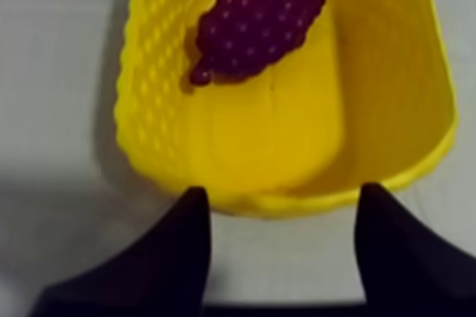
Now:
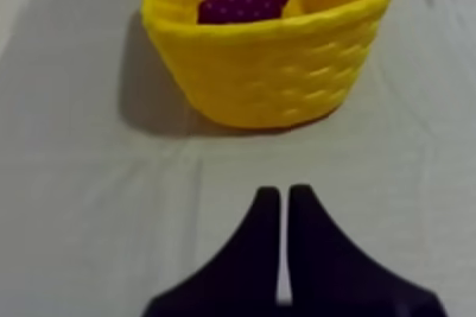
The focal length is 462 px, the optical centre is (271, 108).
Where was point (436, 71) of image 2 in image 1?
[464, 158]
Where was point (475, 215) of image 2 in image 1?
out of view
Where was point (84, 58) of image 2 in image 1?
[57, 47]
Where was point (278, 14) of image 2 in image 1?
[300, 43]
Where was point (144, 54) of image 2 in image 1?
hidden
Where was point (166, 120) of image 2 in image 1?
hidden
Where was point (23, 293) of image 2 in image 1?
out of view
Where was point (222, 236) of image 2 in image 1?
out of view
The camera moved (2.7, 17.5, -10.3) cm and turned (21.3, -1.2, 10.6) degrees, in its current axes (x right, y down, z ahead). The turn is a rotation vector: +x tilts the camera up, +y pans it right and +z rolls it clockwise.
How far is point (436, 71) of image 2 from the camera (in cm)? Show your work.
In image 1: (464, 158)
Lens distortion: too large to triangulate
Depth by eye ≈ 42.8 cm
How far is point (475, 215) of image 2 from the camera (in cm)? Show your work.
In image 1: out of view, so can't triangulate
Depth by eye ≈ 31.2 cm
